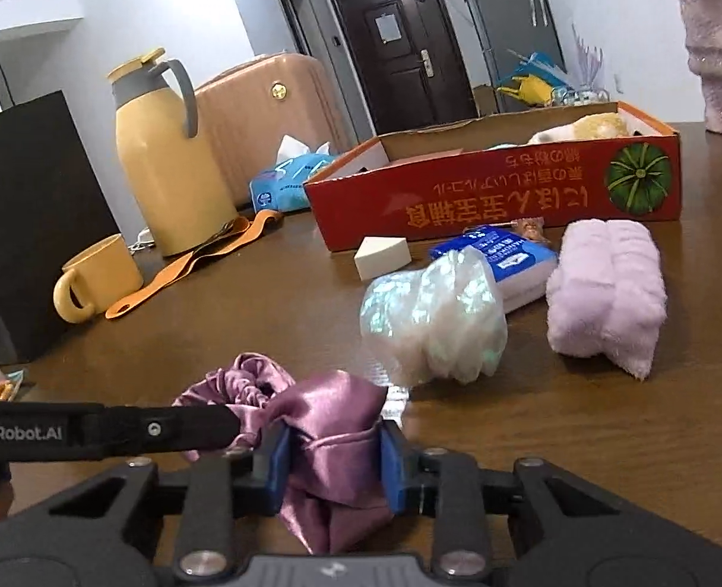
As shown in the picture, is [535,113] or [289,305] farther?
[535,113]

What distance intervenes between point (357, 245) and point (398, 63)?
15.264 feet

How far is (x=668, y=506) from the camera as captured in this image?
11.3cm

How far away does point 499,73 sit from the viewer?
2694 millimetres

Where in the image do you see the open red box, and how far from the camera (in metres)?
(500, 192), 0.336 metres

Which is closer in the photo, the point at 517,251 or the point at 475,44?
the point at 517,251

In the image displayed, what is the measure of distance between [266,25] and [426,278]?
11.012ft

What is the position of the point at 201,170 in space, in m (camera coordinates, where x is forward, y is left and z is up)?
(0.600, 0.229, 0.183)

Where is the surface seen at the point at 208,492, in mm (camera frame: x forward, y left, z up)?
(75, 29, -38)

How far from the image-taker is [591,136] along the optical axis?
384 millimetres

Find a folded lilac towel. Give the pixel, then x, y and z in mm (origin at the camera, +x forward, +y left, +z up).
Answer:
(607, 293), at (170, -106, 2)

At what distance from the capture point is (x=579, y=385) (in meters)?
0.18

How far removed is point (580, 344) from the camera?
18.0 cm

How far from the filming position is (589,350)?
180mm

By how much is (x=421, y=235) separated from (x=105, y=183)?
12.545 ft

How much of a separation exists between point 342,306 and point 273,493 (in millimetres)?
226

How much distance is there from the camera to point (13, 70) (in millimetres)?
2900

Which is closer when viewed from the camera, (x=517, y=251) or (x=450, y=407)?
(x=450, y=407)

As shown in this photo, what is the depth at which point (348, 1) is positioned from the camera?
4.09m
